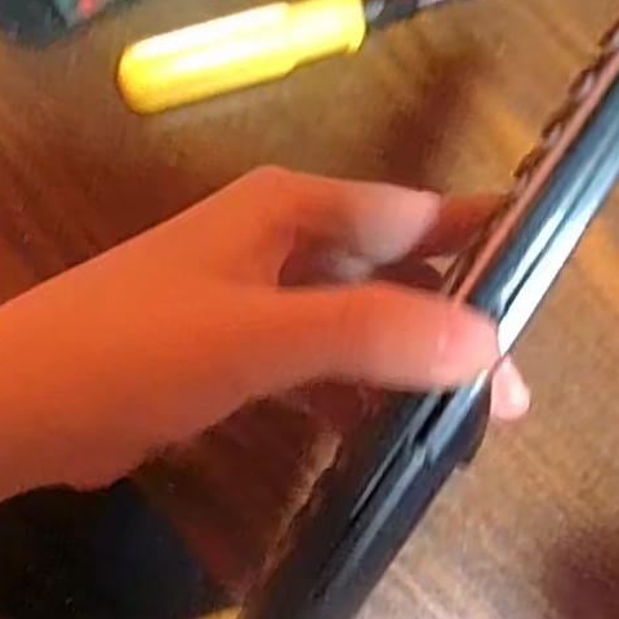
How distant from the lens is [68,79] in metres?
0.283

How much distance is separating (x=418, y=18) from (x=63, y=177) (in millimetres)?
135

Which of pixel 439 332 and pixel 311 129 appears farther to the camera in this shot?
pixel 311 129

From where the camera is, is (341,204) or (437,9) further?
(437,9)

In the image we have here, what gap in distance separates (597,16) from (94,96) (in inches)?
6.98

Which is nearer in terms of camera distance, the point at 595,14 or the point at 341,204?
the point at 341,204

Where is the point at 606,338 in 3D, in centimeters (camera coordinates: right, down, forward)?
(9.3, 1.0, 27.0)

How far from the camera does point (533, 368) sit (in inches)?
10.45

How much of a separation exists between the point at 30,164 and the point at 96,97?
3.3 cm

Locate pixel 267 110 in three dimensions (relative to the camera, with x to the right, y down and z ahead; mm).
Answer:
(-15, -68, 286)

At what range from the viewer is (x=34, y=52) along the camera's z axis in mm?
283

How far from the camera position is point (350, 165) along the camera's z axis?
0.936ft

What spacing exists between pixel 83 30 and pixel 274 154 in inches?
3.17

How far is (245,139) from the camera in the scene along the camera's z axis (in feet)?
0.930

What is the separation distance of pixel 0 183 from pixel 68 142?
0.027 m

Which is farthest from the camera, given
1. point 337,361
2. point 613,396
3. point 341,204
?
point 613,396

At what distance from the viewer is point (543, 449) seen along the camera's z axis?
0.849 feet

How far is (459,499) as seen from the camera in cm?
25.2

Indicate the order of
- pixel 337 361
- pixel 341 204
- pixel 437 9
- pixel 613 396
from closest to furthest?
pixel 337 361 → pixel 341 204 → pixel 613 396 → pixel 437 9

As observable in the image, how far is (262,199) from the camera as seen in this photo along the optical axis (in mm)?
182

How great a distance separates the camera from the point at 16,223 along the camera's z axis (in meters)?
0.265

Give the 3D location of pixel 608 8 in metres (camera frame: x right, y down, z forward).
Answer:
(0.103, -0.104, 0.302)

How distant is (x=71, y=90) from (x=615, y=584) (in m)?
0.236
